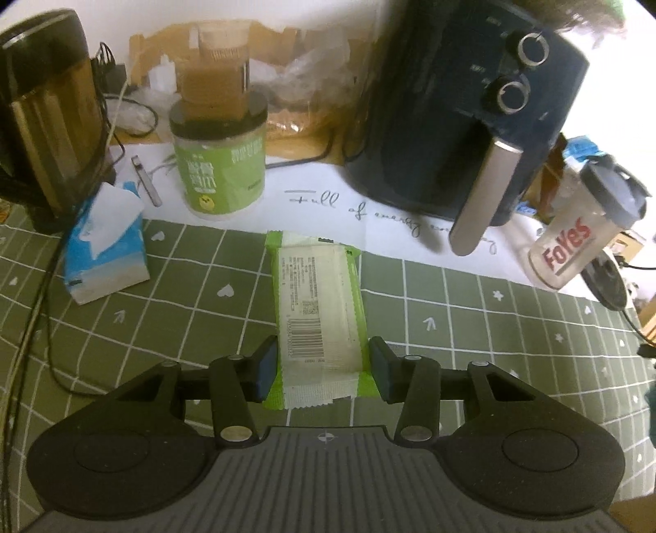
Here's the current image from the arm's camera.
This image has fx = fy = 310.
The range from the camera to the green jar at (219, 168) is 26.1 centimetres.
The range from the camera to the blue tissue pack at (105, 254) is 22.3 centimetres.
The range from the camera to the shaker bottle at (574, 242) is 26.2 centimetres.
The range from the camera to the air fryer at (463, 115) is 23.9 centimetres.
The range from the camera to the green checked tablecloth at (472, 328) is 28.3 centimetres.
